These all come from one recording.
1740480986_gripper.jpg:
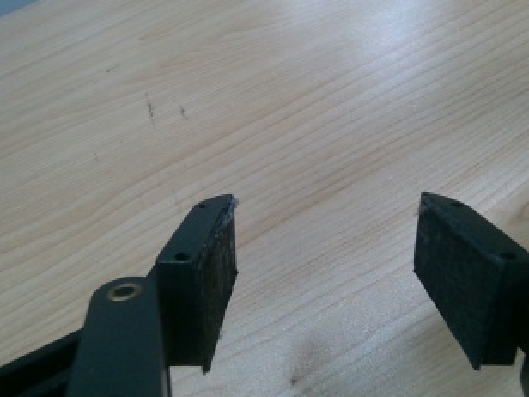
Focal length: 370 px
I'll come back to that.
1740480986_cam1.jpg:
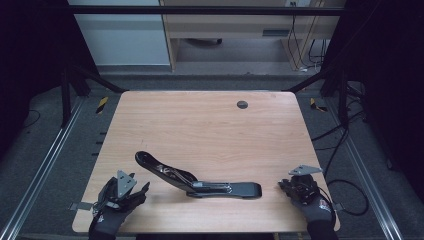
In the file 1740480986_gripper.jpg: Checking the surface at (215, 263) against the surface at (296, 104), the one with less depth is the surface at (215, 263).
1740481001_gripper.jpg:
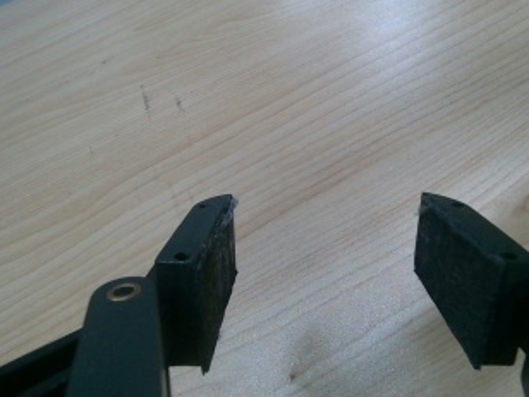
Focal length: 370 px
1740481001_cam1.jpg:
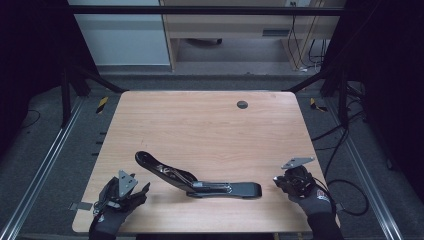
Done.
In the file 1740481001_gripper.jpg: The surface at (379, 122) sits 19.6 centimeters from the camera.
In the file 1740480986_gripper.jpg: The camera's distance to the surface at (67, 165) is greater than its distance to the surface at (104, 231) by 4.1 centimeters.
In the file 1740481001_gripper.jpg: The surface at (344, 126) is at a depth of 20.1 centimeters.
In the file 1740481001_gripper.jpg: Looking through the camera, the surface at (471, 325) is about 7.7 centimeters away.
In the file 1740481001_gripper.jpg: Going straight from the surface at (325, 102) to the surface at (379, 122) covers 3.5 centimeters.
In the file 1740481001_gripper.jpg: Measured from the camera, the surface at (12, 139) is 27.8 centimeters away.
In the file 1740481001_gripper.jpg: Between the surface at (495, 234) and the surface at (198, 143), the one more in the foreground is the surface at (495, 234).
